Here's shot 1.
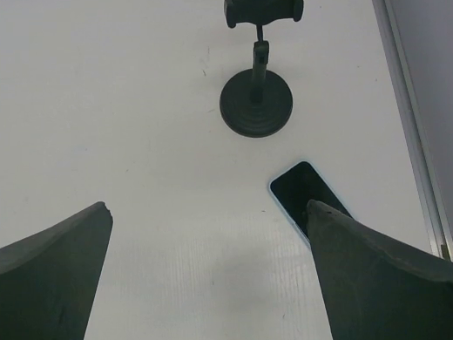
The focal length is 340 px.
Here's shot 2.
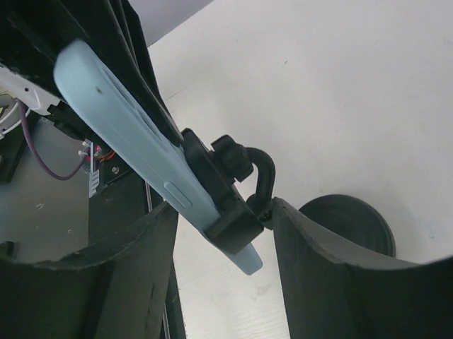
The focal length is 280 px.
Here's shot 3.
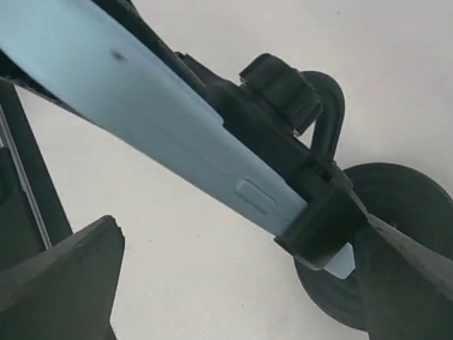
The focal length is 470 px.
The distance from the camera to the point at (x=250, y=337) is 32.6 cm.
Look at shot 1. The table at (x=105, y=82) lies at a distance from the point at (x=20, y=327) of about 52.7 cm.
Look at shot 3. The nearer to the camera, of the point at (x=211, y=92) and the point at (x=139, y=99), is the point at (x=139, y=99).
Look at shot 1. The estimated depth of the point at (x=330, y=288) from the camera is 12.1 cm.
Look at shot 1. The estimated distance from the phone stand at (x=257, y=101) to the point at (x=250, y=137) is 5.4 cm.
